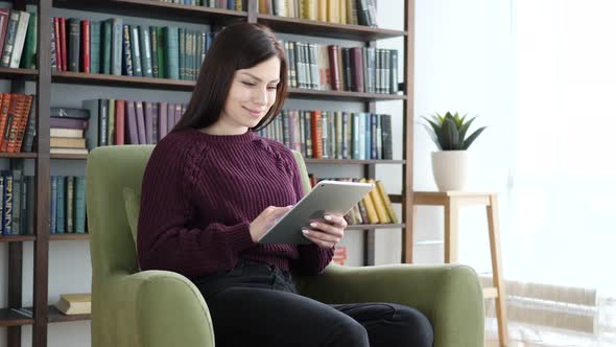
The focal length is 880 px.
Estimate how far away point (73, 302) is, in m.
3.217
